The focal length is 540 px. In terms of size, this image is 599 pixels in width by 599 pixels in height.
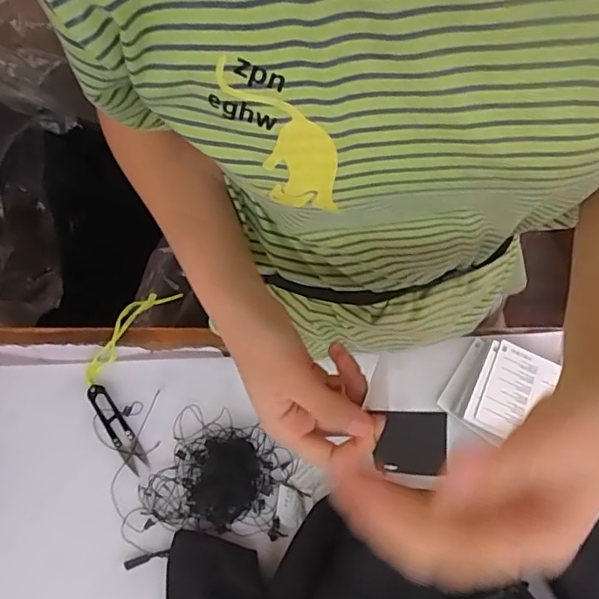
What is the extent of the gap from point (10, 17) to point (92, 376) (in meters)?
0.659

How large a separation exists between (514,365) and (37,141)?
1.018m

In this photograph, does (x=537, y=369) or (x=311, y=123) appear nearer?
(x=311, y=123)

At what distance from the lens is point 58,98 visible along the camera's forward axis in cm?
105.0

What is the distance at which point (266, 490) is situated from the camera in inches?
21.90

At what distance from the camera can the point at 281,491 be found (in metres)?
0.551

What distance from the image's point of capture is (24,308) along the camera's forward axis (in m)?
0.944

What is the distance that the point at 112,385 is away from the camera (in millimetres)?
573

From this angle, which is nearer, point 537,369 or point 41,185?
point 537,369

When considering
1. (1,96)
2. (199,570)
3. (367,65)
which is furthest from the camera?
(1,96)

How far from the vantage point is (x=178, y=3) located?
8.63 inches

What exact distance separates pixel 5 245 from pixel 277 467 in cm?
77.5

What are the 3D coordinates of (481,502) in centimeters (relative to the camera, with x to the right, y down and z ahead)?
(6.6, 7.3, 19.7)

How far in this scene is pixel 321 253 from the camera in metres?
0.389

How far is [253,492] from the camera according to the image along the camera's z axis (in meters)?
0.547

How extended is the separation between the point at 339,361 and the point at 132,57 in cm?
20.2

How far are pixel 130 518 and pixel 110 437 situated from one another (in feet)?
0.270

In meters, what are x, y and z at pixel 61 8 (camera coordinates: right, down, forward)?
(-0.098, -0.120, 0.225)

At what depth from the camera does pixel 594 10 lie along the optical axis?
216 mm

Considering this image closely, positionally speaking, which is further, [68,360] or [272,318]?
[68,360]

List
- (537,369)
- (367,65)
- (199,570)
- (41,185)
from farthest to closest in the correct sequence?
(41,185) → (537,369) → (199,570) → (367,65)

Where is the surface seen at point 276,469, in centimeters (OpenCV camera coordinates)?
(-2.4, 17.5, 56.3)

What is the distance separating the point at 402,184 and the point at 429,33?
0.250 ft
